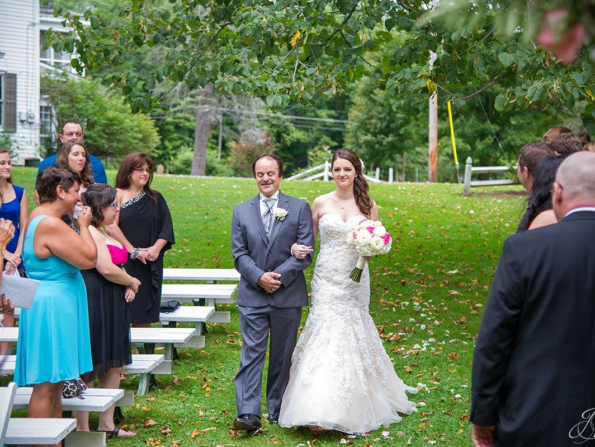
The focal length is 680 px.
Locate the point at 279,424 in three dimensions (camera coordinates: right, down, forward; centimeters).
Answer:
(-15, 176, 600)

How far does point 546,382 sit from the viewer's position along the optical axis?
3269 millimetres

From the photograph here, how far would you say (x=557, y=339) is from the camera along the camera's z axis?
3.25 meters

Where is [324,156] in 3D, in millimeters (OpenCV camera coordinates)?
(1654, -4168, 42699)

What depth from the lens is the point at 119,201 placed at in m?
7.36

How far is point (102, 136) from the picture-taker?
31913 millimetres

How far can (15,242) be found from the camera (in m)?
7.67

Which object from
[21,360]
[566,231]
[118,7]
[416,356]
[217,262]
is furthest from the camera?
[217,262]

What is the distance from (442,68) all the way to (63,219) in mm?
4566

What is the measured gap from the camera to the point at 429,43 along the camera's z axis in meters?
7.82

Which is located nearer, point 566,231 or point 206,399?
point 566,231

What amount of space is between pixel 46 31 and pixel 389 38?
5196mm

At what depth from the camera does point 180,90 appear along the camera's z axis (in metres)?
36.3

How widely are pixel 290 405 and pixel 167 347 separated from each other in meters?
2.04

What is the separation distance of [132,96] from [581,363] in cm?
779

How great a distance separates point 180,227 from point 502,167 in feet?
42.1

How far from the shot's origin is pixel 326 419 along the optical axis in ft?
18.8

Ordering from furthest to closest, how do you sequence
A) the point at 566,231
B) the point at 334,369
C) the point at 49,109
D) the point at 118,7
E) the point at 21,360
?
the point at 49,109
the point at 118,7
the point at 334,369
the point at 21,360
the point at 566,231

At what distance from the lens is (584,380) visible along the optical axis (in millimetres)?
3237

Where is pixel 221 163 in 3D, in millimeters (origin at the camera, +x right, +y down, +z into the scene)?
(-5465, -4335, 49211)

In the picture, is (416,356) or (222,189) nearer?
(416,356)

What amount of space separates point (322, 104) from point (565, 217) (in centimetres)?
5250

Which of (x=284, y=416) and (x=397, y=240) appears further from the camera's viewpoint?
(x=397, y=240)
